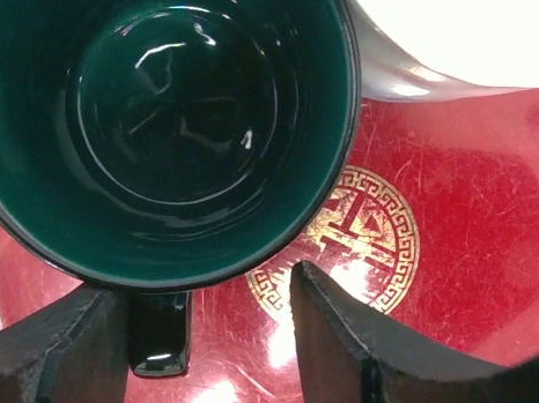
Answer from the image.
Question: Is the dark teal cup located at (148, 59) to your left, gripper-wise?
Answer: Yes.

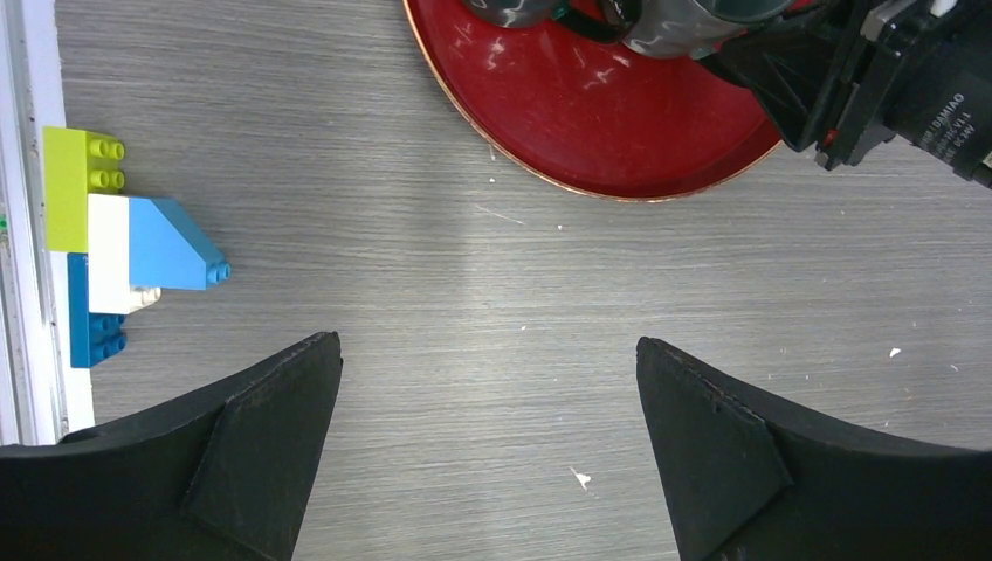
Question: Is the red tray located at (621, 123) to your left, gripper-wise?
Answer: No.

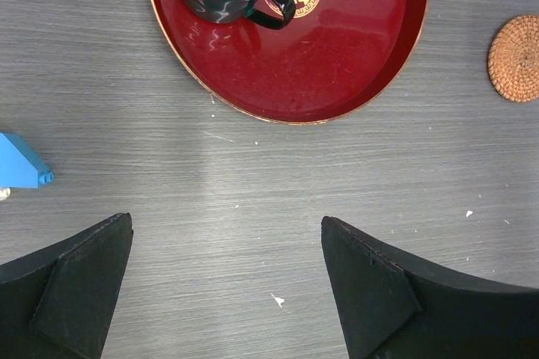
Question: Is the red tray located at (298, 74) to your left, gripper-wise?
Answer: No.

